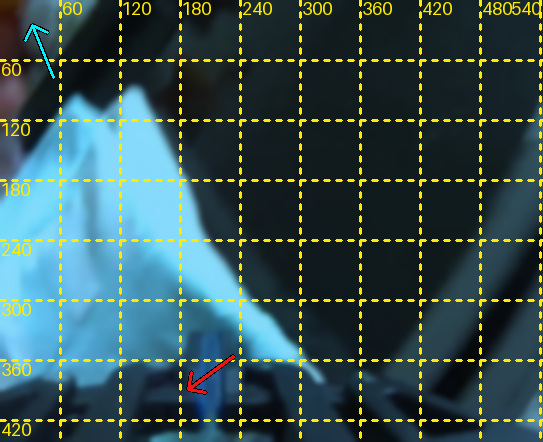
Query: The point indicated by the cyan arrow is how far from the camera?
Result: Roughly 15.0 inches.
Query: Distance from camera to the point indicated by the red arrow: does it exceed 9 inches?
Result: no
